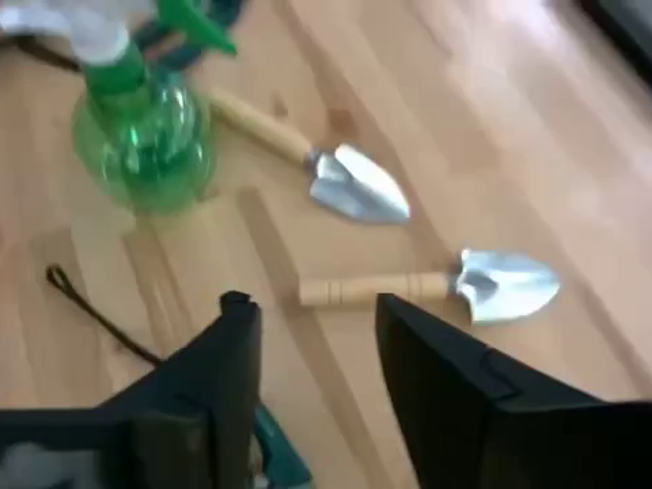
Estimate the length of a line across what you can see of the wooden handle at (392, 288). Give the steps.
Physical span ≈ 9.7 cm
Endpoints: (299, 294), (448, 285)
Span in pixels = √((448 - 299)² + (294 - 285)²) = 149 px
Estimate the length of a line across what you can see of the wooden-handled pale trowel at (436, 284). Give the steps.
Physical span ≈ 13.7 cm
Endpoints: (348, 279), (557, 291)
Span in pixels = √((557 - 348)² + (291 - 279)²) = 209 px
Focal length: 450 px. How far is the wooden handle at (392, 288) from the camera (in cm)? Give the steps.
Distance = focal length × physical span / span in pixels = 450 × 9.7 / 149 = 29.3 cm
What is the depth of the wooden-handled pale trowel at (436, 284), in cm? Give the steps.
Distance = focal length × physical span / span in pixels = 450 × 13.7 / 209 = 29.5 cm
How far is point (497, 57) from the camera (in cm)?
35.6
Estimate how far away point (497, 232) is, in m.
0.30
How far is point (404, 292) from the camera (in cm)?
28.7
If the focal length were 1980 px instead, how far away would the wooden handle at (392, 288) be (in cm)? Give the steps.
Distance = focal length × physical span / span in pixels = 1980 × 9.7 / 149 = 128.9 cm
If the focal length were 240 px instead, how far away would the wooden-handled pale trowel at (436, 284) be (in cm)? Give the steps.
Distance = focal length × physical span / span in pixels = 240 × 13.7 / 209 = 15.7 cm
